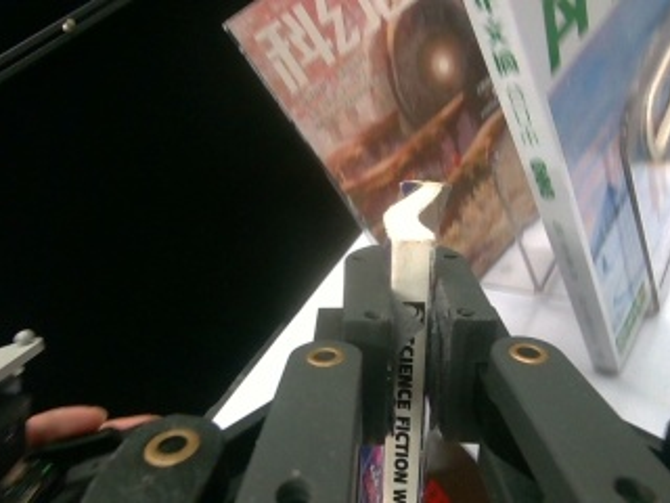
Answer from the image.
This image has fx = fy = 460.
### the spot at pixel 329,97 vs the spot at pixel 654,418, which is further away
spot at pixel 329,97

### the spot at pixel 660,271 vs the spot at pixel 199,399, which is further away
spot at pixel 199,399

### the spot at pixel 323,160 vs the spot at pixel 482,189, which is further away
spot at pixel 482,189

### Distance of the spot at pixel 277,99 from the lens? Give it in meters.
0.289

### how far away is the spot at pixel 323,160 from the spot at pixel 482,189
Give it in meters.
0.143

